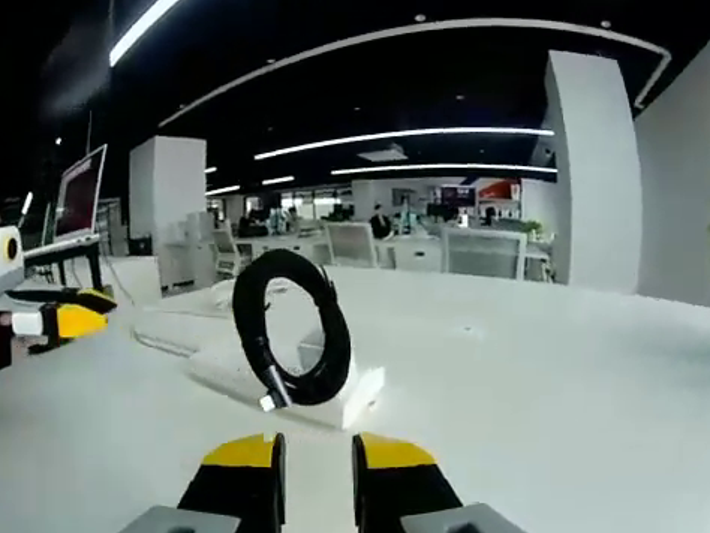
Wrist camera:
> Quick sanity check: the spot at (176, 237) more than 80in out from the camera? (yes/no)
Yes.
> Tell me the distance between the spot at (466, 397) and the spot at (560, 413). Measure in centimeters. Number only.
10.5
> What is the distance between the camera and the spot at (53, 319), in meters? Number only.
0.182
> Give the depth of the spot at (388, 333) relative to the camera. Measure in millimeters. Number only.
481
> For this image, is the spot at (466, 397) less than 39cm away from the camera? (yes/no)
Yes.
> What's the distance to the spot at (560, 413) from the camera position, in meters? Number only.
0.240
